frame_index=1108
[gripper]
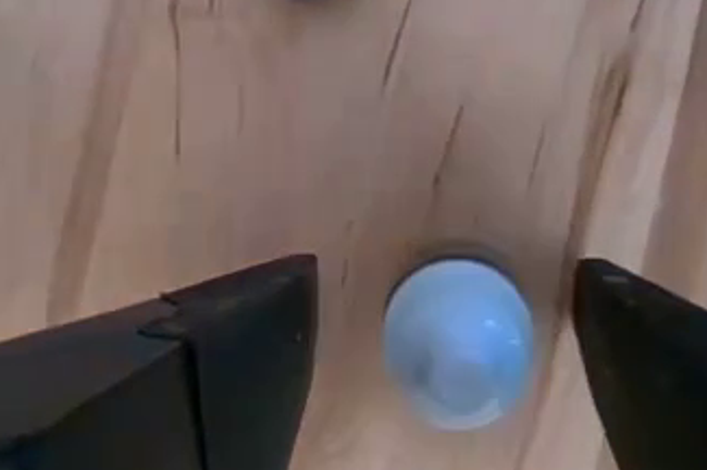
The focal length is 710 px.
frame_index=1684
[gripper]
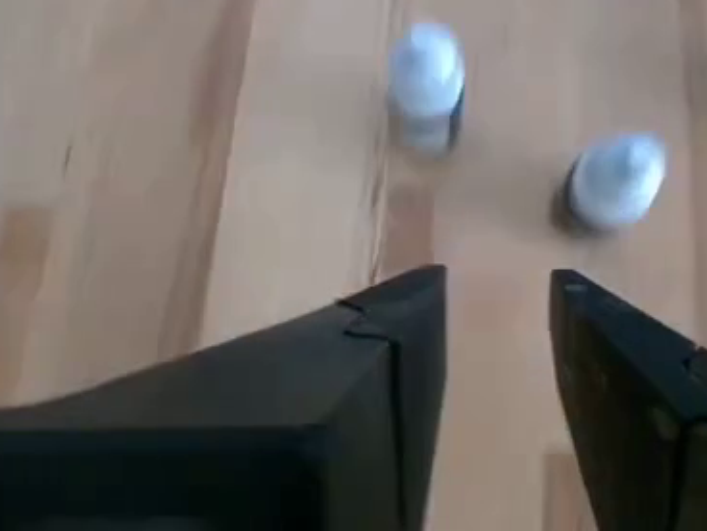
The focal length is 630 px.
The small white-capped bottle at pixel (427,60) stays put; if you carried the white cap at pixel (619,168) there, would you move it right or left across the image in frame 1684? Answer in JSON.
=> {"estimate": "left"}
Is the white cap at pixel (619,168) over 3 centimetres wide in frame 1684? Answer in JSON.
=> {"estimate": false}
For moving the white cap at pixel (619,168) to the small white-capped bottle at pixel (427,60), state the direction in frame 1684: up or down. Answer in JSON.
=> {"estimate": "up"}
